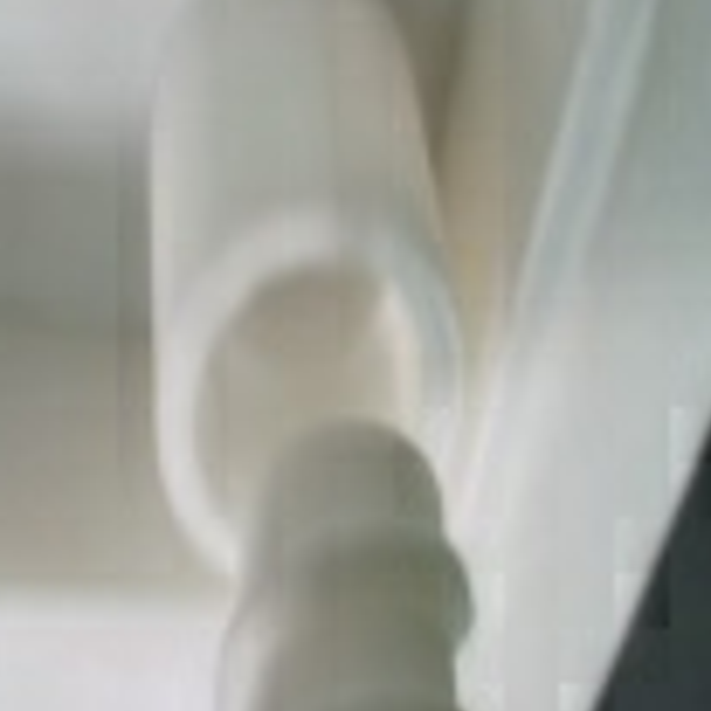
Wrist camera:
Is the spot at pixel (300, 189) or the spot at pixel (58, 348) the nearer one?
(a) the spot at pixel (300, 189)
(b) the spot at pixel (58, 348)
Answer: a
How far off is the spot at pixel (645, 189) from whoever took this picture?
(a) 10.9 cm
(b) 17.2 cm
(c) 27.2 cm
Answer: a
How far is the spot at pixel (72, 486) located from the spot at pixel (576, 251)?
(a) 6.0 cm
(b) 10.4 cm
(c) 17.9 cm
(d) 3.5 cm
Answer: a
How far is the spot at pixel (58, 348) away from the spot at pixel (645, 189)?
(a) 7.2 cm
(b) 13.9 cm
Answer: a
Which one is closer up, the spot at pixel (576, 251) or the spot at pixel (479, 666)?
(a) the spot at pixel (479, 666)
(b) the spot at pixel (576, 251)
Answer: b
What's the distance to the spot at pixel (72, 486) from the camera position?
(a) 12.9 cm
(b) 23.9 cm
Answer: a
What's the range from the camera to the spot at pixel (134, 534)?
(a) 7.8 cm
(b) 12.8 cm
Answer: b
